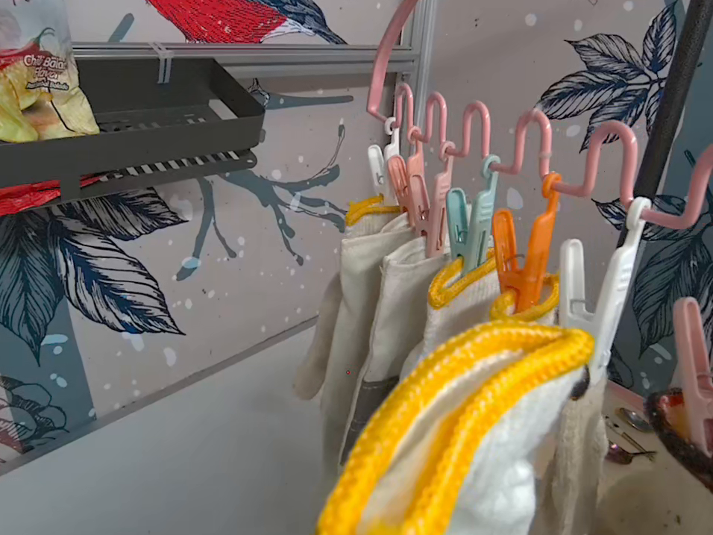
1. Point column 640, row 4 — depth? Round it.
62 centimeters
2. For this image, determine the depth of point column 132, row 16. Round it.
56 centimeters
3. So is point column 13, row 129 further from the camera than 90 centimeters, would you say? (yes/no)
no
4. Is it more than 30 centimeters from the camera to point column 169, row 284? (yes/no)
yes
